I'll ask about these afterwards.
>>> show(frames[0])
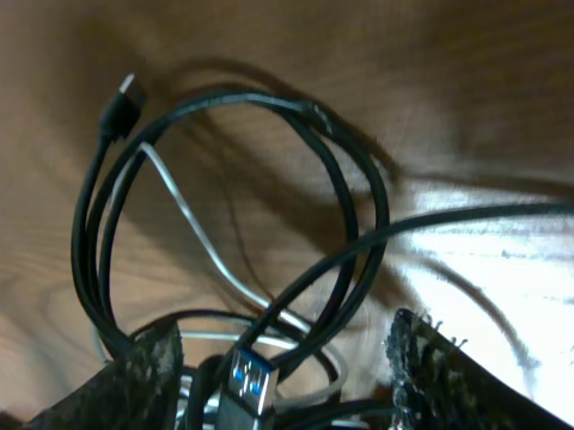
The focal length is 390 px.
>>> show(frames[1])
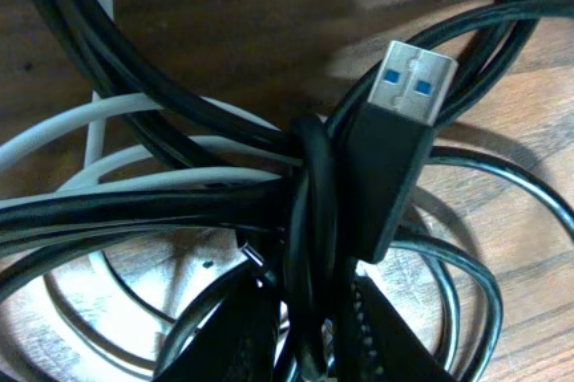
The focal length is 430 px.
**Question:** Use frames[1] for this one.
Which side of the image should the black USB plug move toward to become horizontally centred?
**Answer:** left

